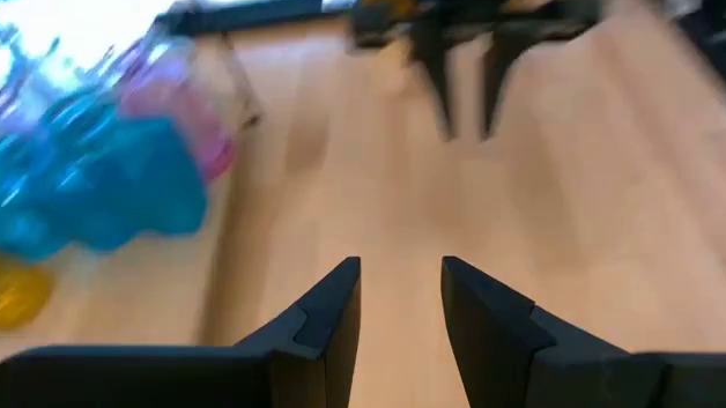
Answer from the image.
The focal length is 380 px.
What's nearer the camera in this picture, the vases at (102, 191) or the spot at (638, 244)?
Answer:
vases at (102, 191)
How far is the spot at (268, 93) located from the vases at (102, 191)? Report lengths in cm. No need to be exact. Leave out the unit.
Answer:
27
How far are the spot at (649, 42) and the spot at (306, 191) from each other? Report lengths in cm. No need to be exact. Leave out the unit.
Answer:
44
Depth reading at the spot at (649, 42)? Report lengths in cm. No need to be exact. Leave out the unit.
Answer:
43
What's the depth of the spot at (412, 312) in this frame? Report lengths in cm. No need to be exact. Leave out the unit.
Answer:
30
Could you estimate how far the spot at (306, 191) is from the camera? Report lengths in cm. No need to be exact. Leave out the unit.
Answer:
39
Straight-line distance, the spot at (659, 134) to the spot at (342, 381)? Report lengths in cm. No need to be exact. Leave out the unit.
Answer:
42
